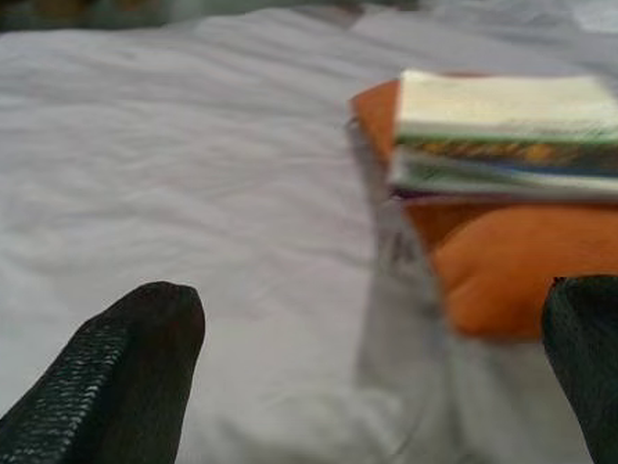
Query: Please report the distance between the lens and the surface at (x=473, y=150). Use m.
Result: 0.430 m from the camera.
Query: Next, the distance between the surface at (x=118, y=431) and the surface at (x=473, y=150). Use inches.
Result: I get 15.9 in.
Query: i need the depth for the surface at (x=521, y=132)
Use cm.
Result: Depth: 46.6 cm.
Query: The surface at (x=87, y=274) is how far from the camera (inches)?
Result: 22.9 in, roughly.
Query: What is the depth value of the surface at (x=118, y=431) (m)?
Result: Estimated at 0.065 m.
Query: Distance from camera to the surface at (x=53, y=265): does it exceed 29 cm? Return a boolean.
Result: true
